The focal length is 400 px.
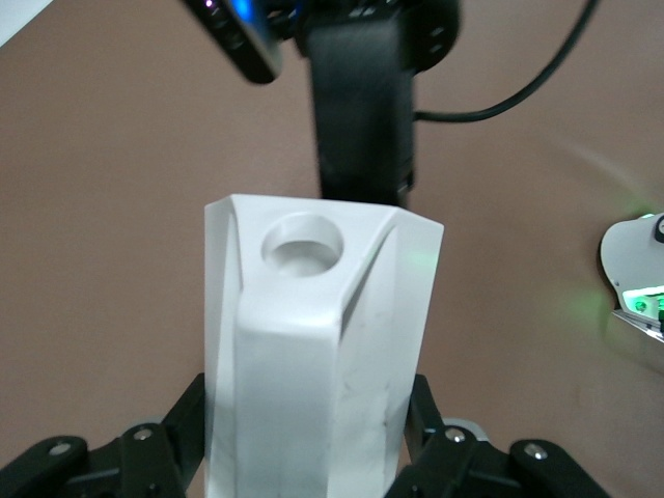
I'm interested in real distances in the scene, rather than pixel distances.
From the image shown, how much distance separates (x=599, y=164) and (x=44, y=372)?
0.88 metres

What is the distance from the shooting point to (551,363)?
581 millimetres

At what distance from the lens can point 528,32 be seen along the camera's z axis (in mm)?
739

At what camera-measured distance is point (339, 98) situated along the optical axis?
0.526 feet

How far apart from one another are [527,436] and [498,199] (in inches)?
13.70

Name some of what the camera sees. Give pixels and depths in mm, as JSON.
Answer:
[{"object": "cup", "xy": [322, 343], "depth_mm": 102}]

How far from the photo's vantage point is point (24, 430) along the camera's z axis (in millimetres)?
443

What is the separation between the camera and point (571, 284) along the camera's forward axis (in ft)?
2.04

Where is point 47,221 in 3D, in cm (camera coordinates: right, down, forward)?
(-36.5, -4.1, 50.5)

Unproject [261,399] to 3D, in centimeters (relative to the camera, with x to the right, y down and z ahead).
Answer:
(-2.0, 3.9, 10.8)

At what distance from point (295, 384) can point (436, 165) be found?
0.58 meters

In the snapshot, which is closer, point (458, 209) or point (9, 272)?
point (9, 272)

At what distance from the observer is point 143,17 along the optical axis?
2.001 feet

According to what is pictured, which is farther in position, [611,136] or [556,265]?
[611,136]

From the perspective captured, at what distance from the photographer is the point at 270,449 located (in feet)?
0.37

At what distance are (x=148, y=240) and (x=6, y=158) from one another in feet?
0.69

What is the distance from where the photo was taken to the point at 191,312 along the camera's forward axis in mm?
508

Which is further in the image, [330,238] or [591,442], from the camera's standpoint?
[591,442]
